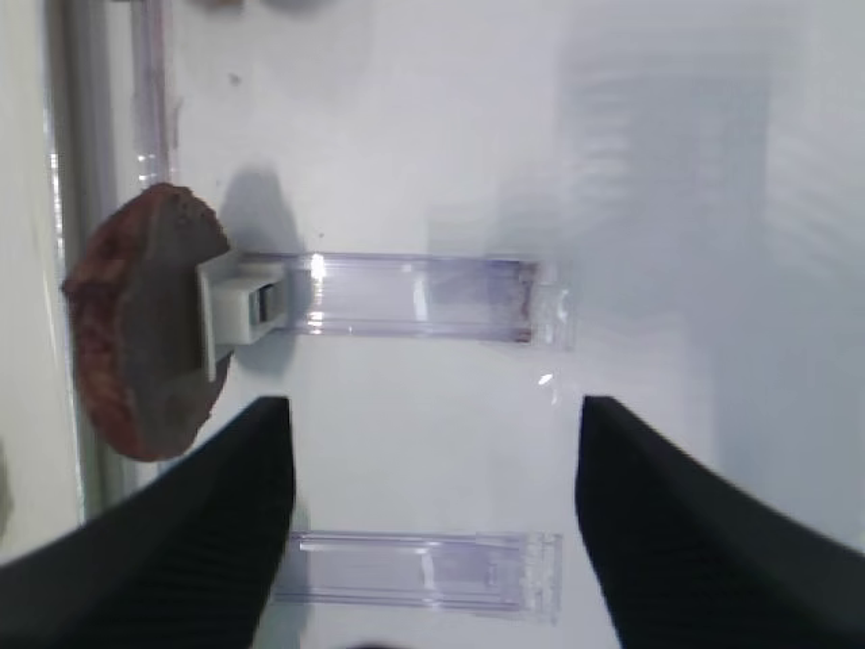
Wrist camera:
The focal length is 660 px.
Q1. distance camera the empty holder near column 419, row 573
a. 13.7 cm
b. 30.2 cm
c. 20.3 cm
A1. b.

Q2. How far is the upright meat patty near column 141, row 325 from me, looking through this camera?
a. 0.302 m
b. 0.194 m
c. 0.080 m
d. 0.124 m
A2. b.

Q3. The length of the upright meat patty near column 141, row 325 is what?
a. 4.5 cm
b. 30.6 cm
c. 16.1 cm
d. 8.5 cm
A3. d.

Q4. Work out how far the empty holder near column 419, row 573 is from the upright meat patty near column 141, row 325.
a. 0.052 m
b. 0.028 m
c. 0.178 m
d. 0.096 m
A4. c.

